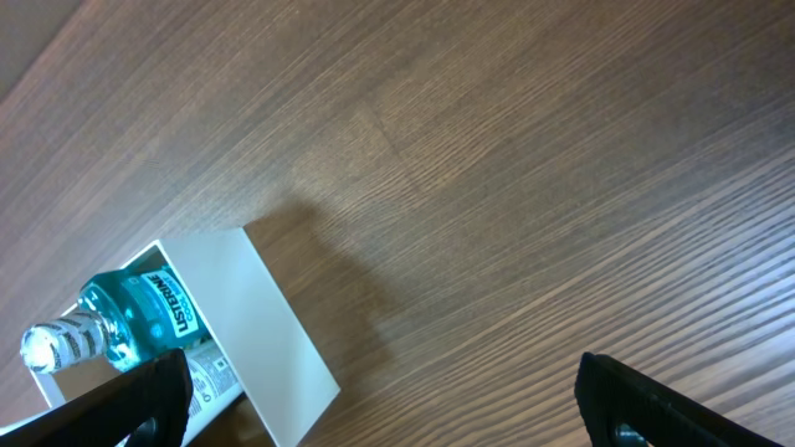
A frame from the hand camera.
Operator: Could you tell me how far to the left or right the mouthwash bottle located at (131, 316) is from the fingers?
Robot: 17.9 cm to the left
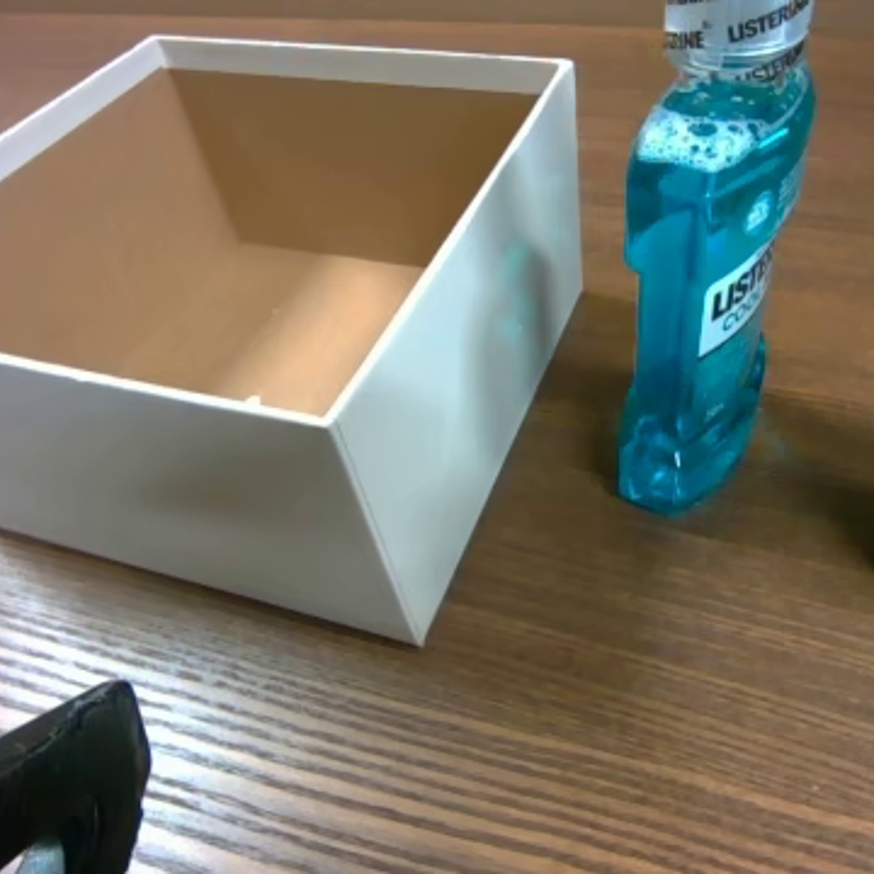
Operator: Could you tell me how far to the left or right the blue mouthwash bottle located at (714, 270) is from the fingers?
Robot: 4.2 cm to the right
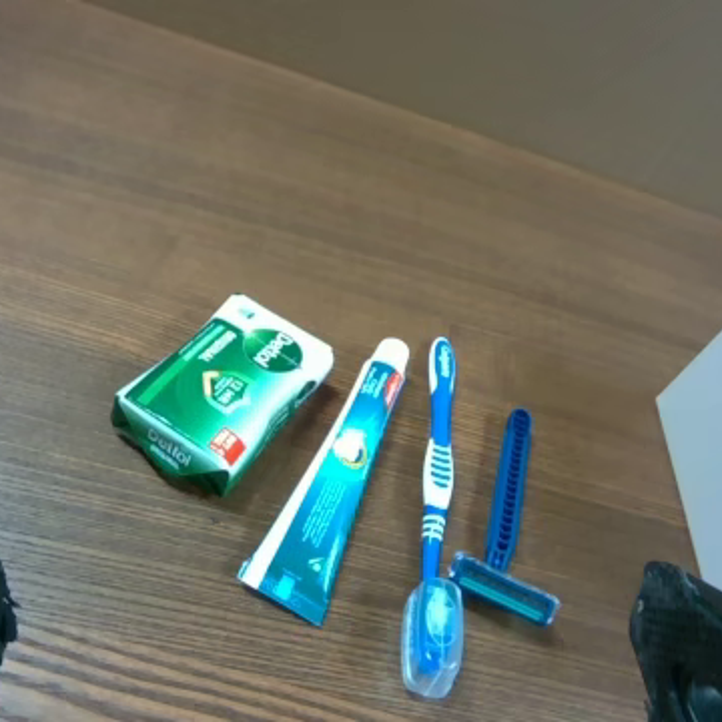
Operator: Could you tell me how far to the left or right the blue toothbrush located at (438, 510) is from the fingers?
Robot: 4.8 cm to the right
